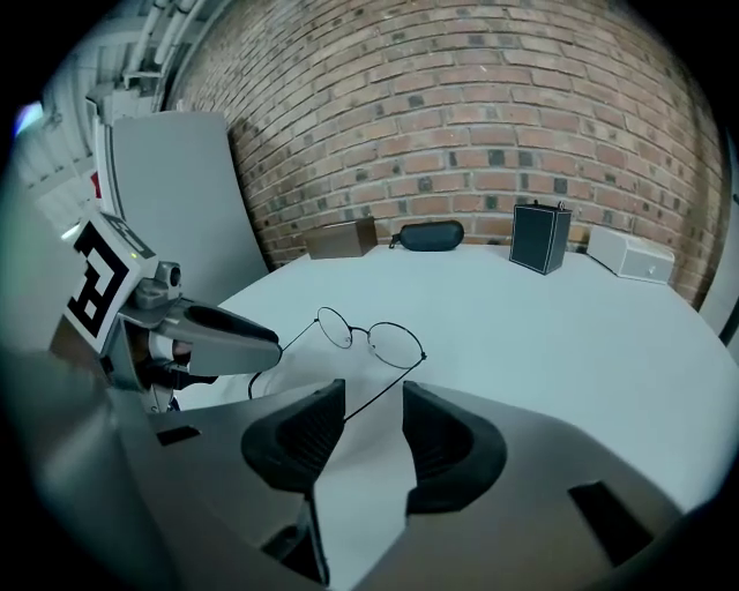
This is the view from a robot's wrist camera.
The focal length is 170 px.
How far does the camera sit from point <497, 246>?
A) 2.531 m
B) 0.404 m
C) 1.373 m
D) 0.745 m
B) 0.404 m

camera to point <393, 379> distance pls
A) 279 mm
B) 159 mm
B) 159 mm

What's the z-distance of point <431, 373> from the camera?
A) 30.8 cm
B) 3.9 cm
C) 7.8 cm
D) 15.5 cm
D) 15.5 cm

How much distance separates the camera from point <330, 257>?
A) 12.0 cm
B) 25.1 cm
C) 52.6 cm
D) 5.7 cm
C) 52.6 cm

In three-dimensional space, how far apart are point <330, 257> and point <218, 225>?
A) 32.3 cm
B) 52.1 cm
B) 52.1 cm

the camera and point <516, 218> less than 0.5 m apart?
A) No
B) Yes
B) Yes

